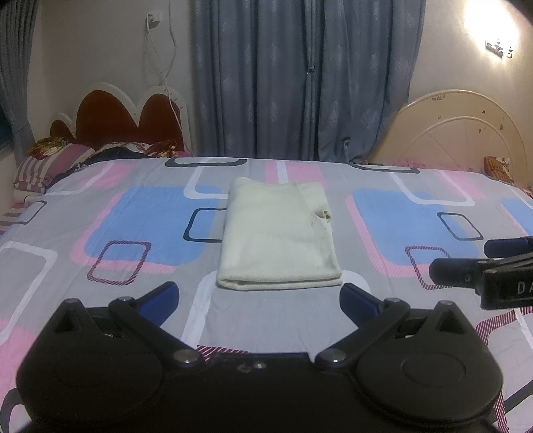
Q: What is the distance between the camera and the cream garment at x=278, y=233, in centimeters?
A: 44.2cm
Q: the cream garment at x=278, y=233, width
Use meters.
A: 0.193m
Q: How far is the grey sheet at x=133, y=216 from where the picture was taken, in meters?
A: 0.497m
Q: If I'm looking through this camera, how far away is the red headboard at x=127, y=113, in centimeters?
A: 144.7cm
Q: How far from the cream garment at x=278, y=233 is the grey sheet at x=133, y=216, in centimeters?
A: 31.3cm
